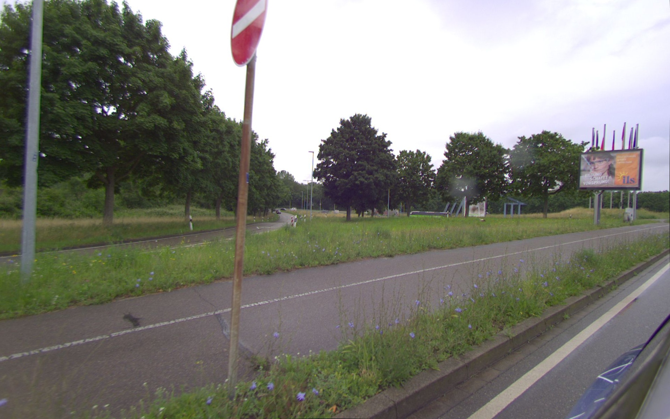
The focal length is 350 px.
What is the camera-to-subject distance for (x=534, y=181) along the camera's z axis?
169ft

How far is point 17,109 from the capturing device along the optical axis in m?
15.9

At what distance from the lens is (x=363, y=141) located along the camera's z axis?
47.2m

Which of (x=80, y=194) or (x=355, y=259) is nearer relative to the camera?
(x=355, y=259)

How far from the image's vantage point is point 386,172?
45.1 meters

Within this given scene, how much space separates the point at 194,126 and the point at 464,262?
648 inches

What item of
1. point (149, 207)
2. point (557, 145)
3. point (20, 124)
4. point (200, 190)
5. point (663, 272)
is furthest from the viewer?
point (149, 207)

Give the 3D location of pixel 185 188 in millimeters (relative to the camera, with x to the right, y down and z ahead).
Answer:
(-11421, -1334, 27267)

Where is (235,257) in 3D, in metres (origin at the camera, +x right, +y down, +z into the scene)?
(-2.13, 1.13, 7.75)

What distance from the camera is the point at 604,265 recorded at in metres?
7.13

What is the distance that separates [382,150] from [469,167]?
14140mm

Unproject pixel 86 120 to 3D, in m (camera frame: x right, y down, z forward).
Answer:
(-11.42, -3.84, 16.21)

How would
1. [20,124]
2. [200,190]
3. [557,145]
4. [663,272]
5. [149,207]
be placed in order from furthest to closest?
[149,207]
[557,145]
[200,190]
[20,124]
[663,272]

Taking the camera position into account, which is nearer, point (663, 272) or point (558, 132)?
point (663, 272)

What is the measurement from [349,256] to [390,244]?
69.1 inches

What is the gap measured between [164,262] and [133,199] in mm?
68802

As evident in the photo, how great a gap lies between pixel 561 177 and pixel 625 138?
156ft

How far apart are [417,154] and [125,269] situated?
6009 centimetres

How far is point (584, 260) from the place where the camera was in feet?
22.9

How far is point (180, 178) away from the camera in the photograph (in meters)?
23.3

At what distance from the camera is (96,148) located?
1751 cm

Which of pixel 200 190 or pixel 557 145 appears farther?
pixel 557 145

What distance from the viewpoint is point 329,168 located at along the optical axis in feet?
152
